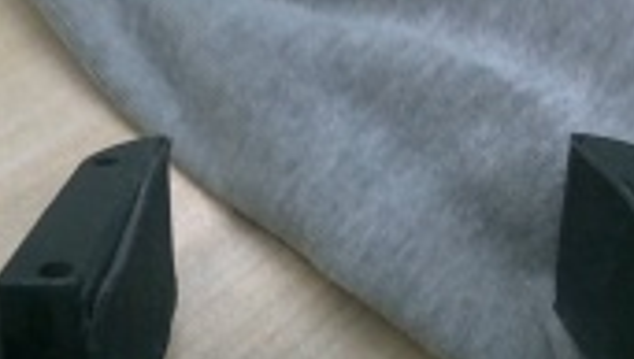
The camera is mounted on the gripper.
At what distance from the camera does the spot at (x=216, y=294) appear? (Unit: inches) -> 4.7 inches
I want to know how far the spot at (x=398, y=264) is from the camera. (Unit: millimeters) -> 100 millimeters
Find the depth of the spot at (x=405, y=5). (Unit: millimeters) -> 125 millimeters
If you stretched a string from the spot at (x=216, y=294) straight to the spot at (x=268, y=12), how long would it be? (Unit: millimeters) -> 43 millimeters
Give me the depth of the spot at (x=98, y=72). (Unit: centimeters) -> 11.6 centimeters
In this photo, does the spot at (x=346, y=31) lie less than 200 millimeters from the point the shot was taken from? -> yes
